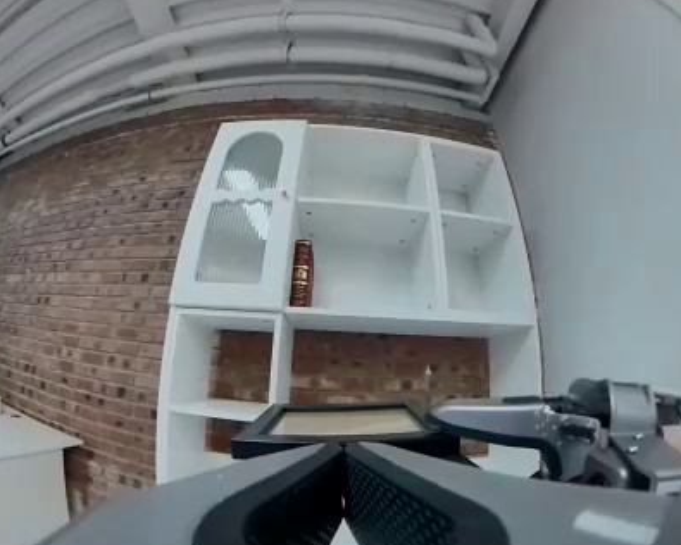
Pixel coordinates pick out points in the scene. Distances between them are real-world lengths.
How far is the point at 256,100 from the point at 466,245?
1.382 meters

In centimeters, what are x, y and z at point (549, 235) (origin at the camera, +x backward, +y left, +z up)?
(-97.8, -91.0, 19.5)

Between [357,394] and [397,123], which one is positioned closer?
[357,394]

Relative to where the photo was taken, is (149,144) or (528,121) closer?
(528,121)

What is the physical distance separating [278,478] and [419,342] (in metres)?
0.900

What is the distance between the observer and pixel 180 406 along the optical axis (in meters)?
0.509

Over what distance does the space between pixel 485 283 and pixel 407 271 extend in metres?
0.289

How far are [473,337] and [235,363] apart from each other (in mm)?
844

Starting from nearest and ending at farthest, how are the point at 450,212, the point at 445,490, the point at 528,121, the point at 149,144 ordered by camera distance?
1. the point at 445,490
2. the point at 450,212
3. the point at 528,121
4. the point at 149,144

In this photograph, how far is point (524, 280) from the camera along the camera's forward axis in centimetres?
67.6

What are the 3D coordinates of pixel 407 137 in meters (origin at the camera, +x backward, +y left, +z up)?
(-0.858, -0.227, 0.472)

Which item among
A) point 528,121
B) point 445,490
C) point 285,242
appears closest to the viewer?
point 445,490

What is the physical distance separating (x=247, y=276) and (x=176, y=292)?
190 millimetres

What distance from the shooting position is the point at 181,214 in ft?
3.485

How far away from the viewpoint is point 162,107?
1.365m

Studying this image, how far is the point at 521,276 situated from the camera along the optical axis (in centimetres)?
69.0

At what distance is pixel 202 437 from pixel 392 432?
0.782 metres

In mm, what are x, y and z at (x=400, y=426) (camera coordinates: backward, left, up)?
(-161, -44, -109)

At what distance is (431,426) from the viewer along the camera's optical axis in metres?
0.150

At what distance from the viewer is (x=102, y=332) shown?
843 mm

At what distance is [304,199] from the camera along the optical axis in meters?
0.731

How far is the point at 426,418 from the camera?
15.4 cm

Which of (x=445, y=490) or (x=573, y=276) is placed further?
(x=573, y=276)
